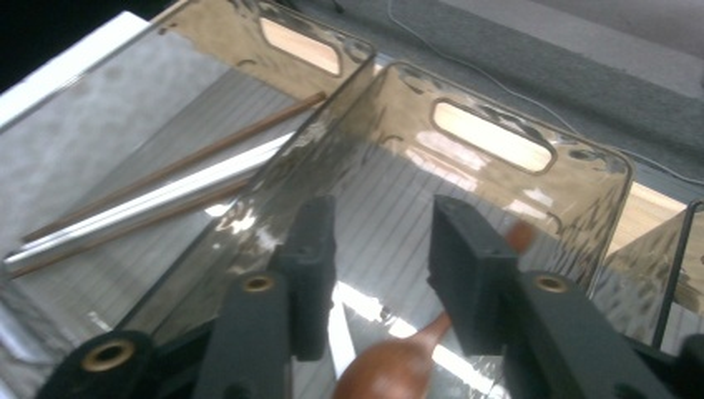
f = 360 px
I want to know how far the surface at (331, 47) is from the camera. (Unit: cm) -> about 27.0 cm
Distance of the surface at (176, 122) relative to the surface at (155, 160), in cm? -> about 4.1 cm
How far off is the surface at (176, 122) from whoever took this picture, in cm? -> about 31.2 cm
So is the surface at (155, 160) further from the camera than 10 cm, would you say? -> yes
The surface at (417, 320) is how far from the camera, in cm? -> about 22.9 cm
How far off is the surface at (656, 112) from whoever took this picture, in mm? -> about 1173 mm
